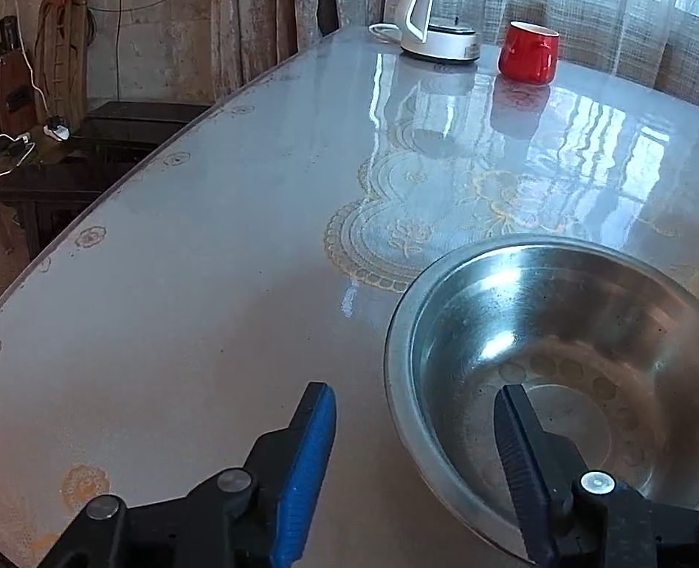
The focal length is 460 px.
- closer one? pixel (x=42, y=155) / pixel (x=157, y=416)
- Pixel (x=157, y=416)
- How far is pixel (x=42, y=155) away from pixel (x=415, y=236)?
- 158.2 cm
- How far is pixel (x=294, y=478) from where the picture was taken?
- 8.3 cm
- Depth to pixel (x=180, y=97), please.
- 144.3 cm
